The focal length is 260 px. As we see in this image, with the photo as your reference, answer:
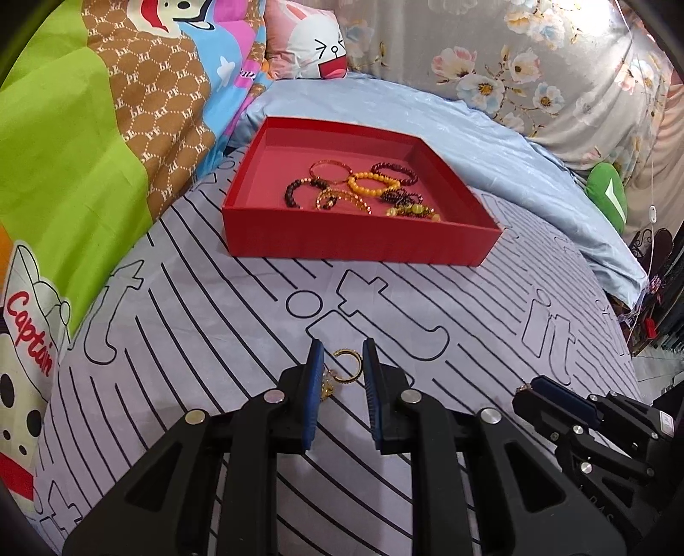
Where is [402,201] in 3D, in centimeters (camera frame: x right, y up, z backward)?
(6.8, 8.7, -28.4)

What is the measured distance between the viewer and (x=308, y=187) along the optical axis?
0.287 meters

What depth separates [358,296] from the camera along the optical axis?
19.8 centimetres

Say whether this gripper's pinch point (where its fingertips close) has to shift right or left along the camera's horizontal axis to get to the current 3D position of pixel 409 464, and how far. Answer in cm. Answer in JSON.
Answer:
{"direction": "right", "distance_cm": 4.0}

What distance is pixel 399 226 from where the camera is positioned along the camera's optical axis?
19.6 cm

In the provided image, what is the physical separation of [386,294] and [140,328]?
0.187 metres

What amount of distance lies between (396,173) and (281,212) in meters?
0.243

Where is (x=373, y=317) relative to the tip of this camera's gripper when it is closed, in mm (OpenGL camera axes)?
(23, 6, -57)

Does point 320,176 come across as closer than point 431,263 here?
No

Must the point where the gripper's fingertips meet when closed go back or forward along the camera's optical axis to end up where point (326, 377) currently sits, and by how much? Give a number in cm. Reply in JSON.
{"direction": "forward", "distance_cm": 2.1}

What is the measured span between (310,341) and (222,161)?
28.6 centimetres

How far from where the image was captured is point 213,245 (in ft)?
0.668

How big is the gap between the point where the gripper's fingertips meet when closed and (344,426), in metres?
0.051

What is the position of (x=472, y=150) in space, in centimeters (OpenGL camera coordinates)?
(27.1, 26.5, -45.1)

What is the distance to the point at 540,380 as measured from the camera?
125 millimetres

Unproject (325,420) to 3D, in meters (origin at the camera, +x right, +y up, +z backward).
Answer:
(-0.009, -0.082, -0.136)

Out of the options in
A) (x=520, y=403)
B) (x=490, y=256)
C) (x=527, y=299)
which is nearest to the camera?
(x=520, y=403)

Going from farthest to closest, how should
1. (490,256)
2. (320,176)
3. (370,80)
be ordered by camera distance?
(370,80)
(320,176)
(490,256)

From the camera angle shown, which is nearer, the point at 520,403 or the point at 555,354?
the point at 520,403

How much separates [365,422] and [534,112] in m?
1.383

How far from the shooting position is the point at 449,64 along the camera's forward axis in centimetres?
75.5

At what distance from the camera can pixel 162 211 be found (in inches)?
8.88

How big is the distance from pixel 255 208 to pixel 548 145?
1.393 metres

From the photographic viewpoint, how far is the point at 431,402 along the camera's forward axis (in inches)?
2.93

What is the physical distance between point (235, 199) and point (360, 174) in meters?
0.177

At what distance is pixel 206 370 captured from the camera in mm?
139
